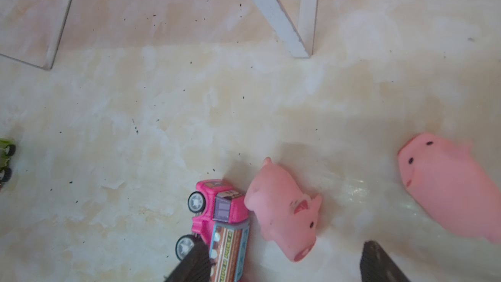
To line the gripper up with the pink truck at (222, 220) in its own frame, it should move 3.5 centimeters to the left and 2.8 centimeters down.
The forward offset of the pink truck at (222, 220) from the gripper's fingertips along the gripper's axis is 4.1 centimeters.
